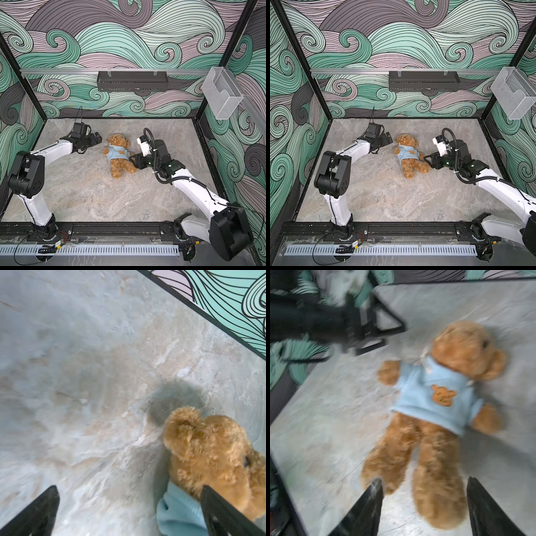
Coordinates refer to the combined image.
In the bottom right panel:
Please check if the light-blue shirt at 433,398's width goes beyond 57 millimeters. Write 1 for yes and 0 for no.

1

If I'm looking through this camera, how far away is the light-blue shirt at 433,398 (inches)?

8.9 inches

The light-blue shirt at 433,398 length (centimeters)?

14.0 centimeters

